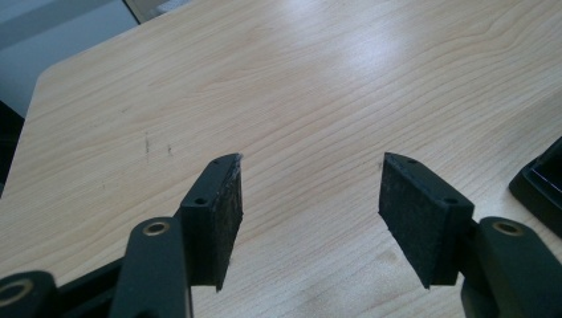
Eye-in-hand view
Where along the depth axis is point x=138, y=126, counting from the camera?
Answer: About 286 mm
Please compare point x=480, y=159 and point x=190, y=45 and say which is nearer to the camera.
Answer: Point x=480, y=159
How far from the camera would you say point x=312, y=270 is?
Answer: About 163 mm
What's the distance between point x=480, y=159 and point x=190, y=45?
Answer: About 333 mm
